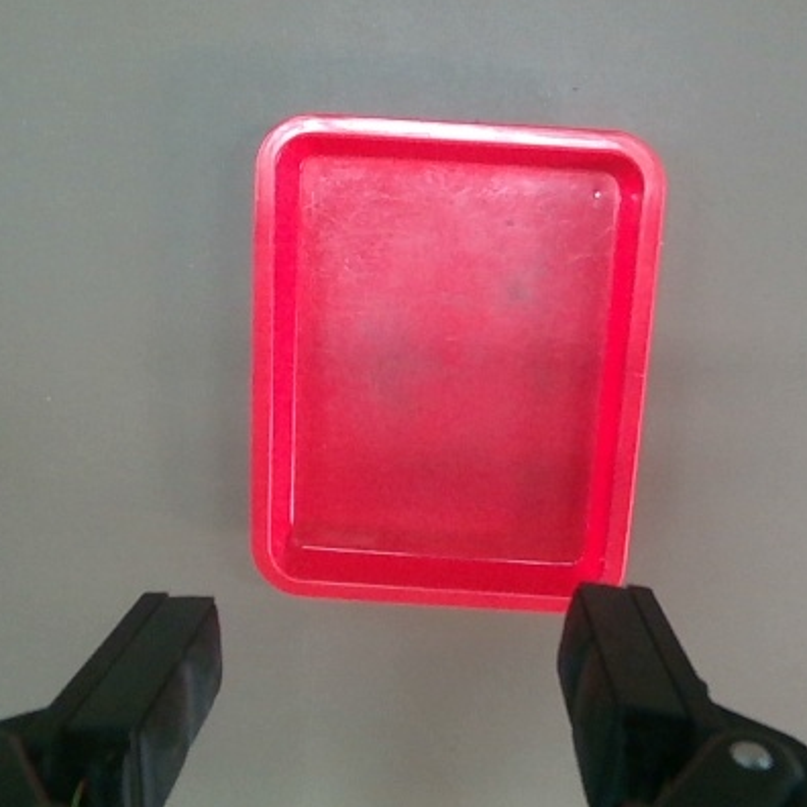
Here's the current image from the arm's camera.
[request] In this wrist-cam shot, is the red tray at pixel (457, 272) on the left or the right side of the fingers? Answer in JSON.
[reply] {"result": "right"}
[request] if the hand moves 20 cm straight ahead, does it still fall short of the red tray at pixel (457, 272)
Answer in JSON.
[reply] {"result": true}
